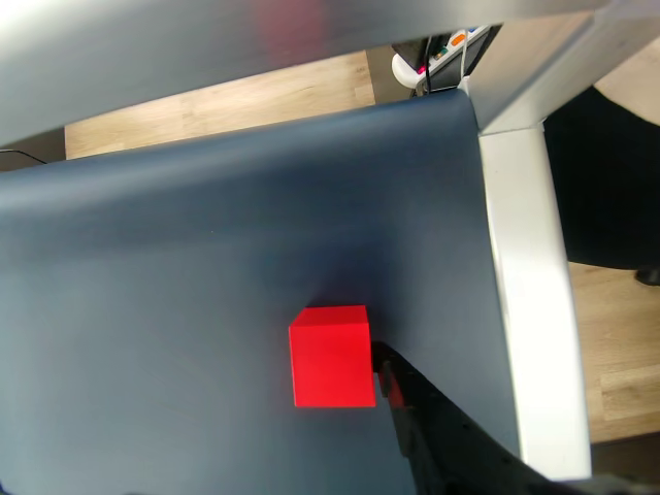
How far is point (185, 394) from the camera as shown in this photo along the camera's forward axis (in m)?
0.136

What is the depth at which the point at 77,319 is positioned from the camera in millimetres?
138

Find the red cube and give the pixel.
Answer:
(331, 355)

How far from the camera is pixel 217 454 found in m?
0.137

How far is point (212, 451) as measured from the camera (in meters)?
0.137

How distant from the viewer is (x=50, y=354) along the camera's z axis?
0.464 feet

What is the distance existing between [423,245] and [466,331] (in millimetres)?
47

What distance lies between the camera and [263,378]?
13.2 centimetres

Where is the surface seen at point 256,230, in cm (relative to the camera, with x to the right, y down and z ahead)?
(-3.3, -0.8, 12.8)

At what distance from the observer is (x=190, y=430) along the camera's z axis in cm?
13.7

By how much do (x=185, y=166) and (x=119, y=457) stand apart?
0.167 meters

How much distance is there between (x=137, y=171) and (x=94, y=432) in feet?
0.490

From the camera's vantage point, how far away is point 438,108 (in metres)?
0.121

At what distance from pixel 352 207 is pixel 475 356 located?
95 mm

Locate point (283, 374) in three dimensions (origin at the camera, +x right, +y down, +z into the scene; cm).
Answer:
(-2.0, 6.6, 13.1)
